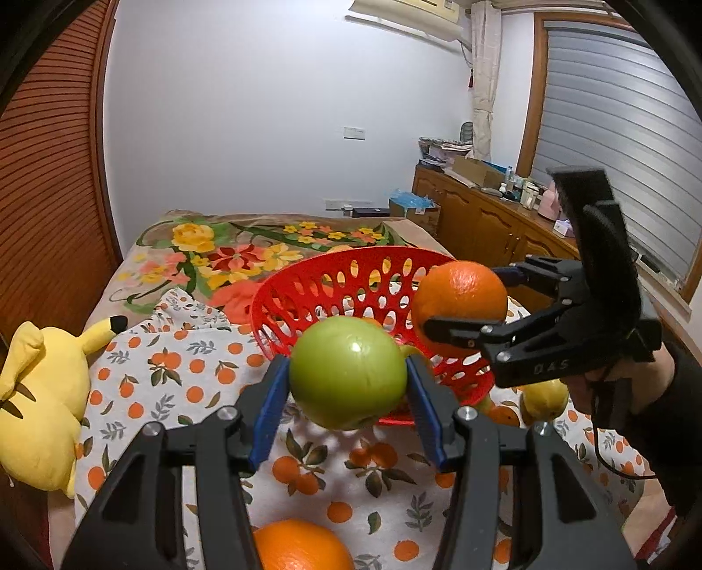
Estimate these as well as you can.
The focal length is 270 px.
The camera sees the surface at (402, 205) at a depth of 1.84 m.
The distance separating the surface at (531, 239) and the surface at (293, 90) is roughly 1.80 m.
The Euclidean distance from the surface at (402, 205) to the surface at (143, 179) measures 1.97 m.
